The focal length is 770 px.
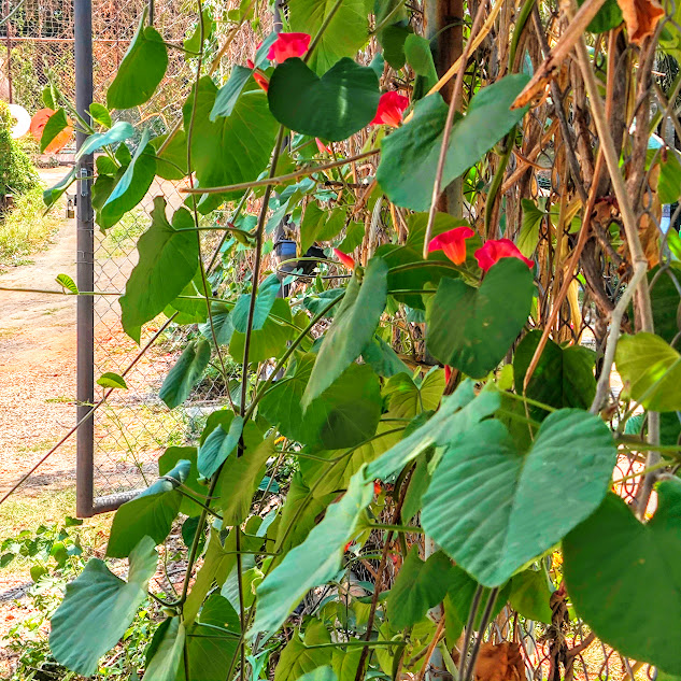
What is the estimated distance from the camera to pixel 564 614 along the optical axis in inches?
29.0

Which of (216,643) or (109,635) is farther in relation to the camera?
(216,643)

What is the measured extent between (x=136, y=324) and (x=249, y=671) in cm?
62

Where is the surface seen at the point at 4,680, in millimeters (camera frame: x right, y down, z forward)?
(-699, 708, 1610)

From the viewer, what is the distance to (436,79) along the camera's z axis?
65 centimetres

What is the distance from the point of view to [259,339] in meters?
0.87

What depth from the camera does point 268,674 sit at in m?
1.56

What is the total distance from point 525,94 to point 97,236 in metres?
4.82

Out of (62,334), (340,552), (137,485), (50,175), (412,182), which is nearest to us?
(340,552)

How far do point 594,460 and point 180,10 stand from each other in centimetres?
314

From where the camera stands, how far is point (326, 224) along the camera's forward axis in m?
1.12

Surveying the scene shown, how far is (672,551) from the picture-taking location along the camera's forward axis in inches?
11.6

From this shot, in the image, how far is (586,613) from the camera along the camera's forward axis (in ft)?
0.94

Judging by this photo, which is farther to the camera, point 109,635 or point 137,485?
point 137,485

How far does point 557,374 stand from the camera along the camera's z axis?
491 mm

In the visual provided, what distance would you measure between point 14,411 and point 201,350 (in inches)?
119

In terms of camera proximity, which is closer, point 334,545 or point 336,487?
point 334,545

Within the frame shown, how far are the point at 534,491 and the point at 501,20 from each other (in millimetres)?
488

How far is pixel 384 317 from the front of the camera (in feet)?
3.83

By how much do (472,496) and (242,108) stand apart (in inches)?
18.0

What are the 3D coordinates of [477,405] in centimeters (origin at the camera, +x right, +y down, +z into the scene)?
(5, 3, 31)

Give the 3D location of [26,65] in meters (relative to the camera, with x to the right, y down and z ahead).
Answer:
(-1.46, -1.28, 3.59)

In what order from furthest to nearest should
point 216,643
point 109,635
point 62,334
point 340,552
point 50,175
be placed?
point 50,175 → point 62,334 → point 216,643 → point 109,635 → point 340,552
